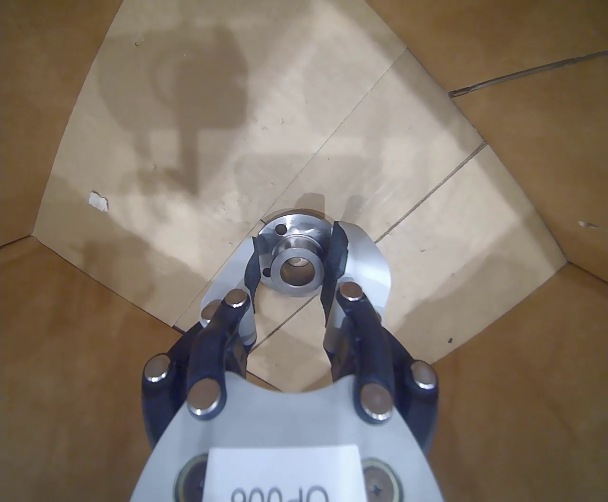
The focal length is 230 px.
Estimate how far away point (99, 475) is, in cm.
9.0
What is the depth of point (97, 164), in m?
0.124
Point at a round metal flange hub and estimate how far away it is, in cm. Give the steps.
Pixel: (297, 269)
Endpoints: (284, 294), (298, 212)
Span in the image = √((298 − 284)² + (294 − 212)²) = 83 px
Actual span ≈ 4.8 cm
Distance = focal length × actual span / span in the image = 230 × 4.8 / 83 = 13.3 cm
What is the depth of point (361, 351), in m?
0.069
